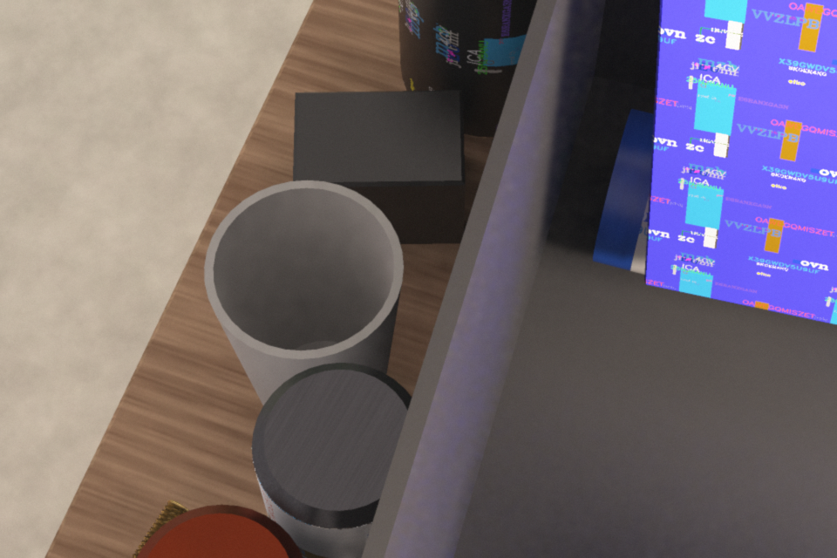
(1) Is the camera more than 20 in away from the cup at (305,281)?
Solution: Yes.
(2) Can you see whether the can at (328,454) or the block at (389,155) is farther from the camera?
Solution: The block.
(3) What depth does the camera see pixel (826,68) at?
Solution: 18.9 in.
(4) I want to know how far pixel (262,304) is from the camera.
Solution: 24.6 in.
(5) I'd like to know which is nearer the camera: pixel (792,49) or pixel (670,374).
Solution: Pixel (792,49).
